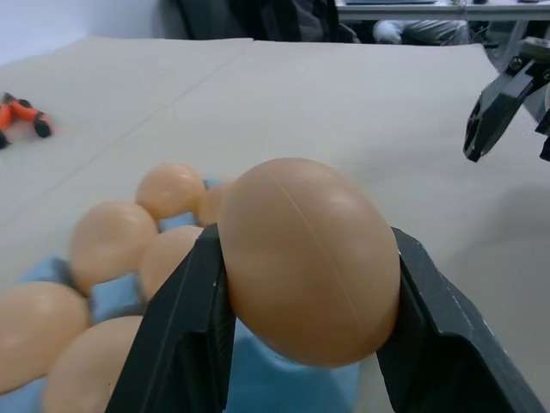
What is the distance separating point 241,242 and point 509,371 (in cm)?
5.3

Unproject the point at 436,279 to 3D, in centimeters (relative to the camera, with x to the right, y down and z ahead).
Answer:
(3.2, 1.4, 6.7)

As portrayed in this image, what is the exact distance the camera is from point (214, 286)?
0.214 feet

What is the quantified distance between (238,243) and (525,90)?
7.81 inches

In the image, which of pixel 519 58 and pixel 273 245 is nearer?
pixel 273 245

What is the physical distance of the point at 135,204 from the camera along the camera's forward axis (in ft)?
0.613

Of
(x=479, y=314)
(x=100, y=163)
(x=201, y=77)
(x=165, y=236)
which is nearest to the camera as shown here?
(x=479, y=314)

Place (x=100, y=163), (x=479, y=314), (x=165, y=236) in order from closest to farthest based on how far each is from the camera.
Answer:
(x=479, y=314), (x=165, y=236), (x=100, y=163)

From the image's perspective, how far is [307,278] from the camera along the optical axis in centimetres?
6.4

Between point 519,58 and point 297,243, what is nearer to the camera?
point 297,243

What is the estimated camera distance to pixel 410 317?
2.51 inches

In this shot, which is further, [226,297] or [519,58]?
[519,58]

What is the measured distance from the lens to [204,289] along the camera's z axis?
0.065 meters

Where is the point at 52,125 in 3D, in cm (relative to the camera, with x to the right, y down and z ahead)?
(-26.1, -9.6, 39.7)

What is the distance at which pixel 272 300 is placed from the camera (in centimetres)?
6.6

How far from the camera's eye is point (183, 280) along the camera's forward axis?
0.220 ft

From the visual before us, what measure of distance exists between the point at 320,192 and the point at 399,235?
2.6cm

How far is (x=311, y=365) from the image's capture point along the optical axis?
68mm

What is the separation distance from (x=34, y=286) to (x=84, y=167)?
20.7 cm

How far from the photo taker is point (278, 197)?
7.1 centimetres

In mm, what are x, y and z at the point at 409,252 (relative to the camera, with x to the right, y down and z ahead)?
(30, 10, 75)

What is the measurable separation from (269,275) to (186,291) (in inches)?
0.63

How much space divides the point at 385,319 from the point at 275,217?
29 mm
